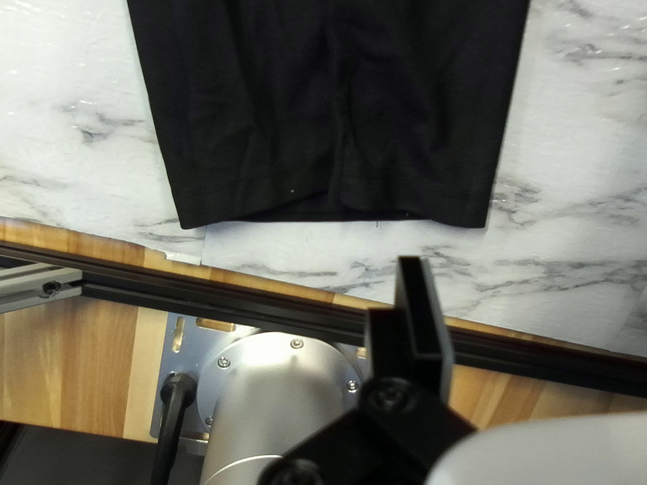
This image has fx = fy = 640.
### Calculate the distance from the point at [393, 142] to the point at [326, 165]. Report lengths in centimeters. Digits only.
4.4

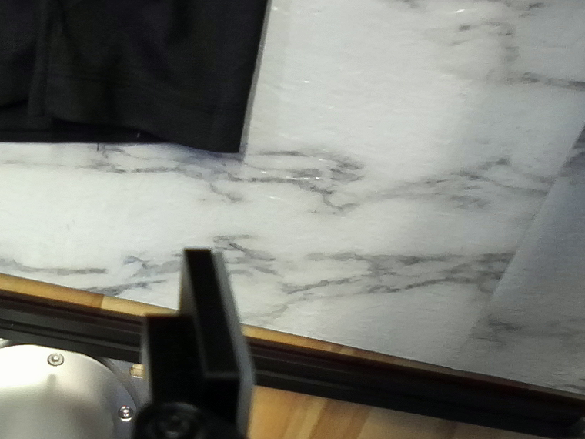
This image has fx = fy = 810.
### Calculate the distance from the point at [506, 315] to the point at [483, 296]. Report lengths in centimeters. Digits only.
2.1

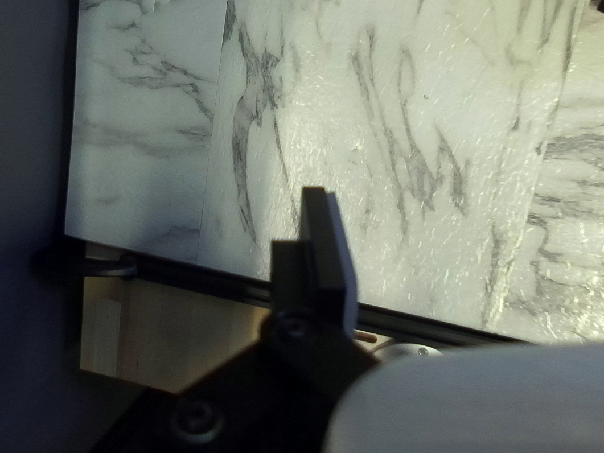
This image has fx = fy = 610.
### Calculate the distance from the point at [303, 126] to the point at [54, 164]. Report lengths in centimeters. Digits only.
27.7

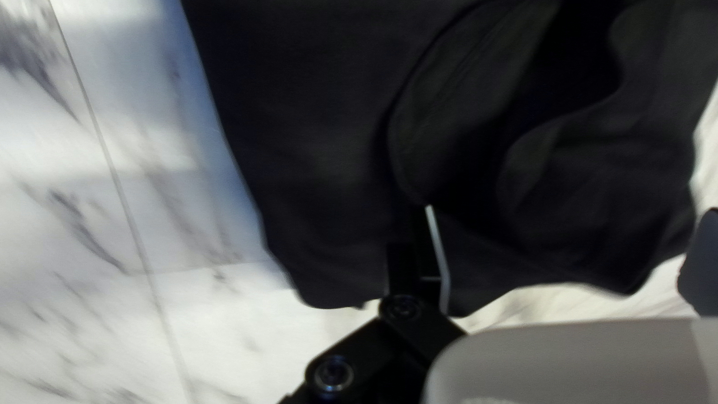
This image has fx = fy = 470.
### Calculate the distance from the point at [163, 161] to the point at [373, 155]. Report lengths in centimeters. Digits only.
11.9

